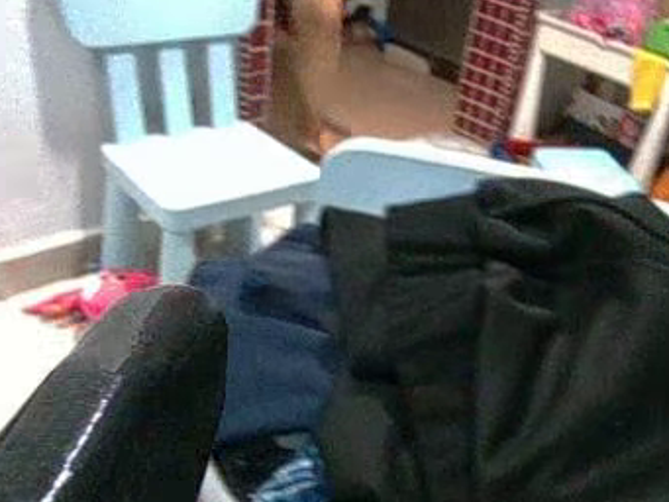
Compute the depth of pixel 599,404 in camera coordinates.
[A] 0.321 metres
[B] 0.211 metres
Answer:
A
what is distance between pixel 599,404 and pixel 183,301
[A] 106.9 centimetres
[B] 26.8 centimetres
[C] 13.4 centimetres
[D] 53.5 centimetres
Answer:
B
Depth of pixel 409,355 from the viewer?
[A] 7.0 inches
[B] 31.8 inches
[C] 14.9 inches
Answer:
C
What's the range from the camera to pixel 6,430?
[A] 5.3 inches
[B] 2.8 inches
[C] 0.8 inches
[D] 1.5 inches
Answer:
B
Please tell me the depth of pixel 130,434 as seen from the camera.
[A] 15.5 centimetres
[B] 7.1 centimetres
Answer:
B
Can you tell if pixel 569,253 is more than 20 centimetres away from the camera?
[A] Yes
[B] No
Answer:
A
